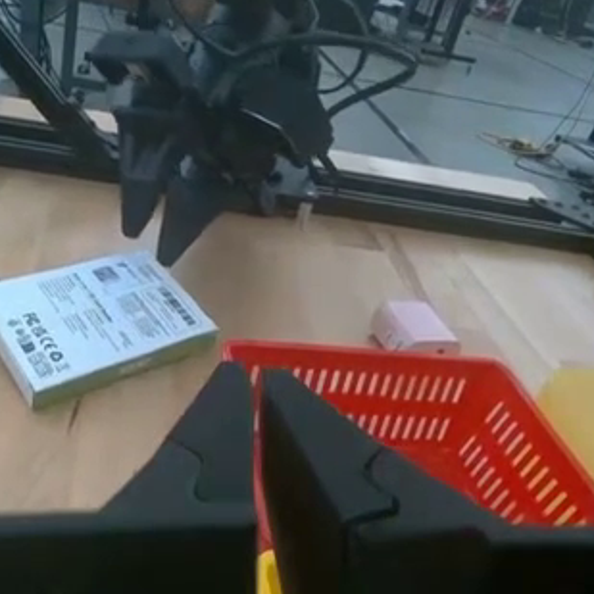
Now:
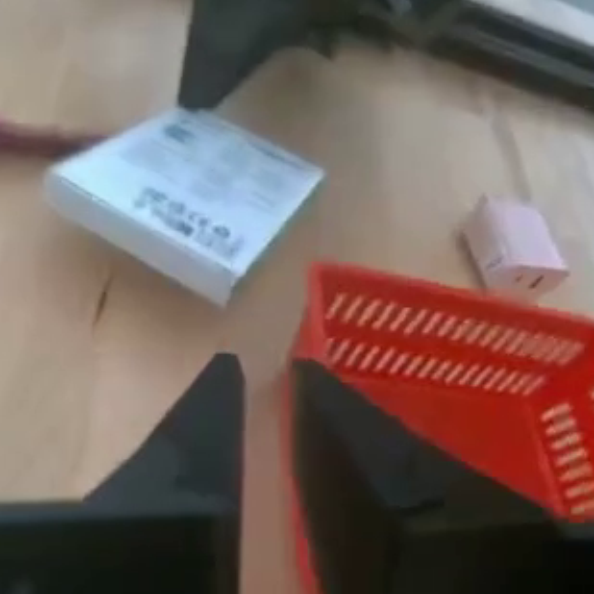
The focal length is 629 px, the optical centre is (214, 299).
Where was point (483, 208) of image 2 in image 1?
[382, 308]
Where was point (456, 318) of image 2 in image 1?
[353, 373]
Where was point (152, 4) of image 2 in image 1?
[107, 212]
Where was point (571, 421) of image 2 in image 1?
[482, 454]
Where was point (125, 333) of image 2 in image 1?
[95, 431]
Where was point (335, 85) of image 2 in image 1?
[254, 246]
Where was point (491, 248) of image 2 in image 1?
[393, 337]
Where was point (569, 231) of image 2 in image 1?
[470, 323]
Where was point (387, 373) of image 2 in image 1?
hidden
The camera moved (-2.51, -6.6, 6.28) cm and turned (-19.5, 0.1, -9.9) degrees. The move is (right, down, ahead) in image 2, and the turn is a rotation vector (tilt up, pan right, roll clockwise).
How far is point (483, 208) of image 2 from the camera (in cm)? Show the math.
Same point in image 1: (382, 308)
Lens distortion: small
Corrected for the turn = (382, 308) rotated by (19.5, -0.1, 9.9) degrees = (404, 119)
Disparity in y = 119 - 208 = -89 px
Pixels from centre = 119 - 299 = -180 px
Depth = (focal length * move down - pixels from centre * move ahead) / disparity = (629 * (-6.6) - (-180) * 6.28) / (-89) = (-4151.4 - (-1130.4)) / (-89) = -3021 / (-89) = 33.9 cm
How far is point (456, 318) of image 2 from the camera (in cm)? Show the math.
Same point in image 1: (353, 373)
Lens distortion: small
Corrected for the turn = (353, 373) rotated by (19.5, -0.1, 9.9) degrees = (357, 181)
Disparity in y = 181 - 318 = -137 px
Pixels from centre = 181 - 299 = -118 px
Depth = (focal length * move down - pixels from centre * move ahead) / disparity = (629 * (-6.6) - (-118) * 6.28) / (-137) = (-4151.4 - (-741.04)) / (-137) = -3410.36 / (-137) = 24.9 cm
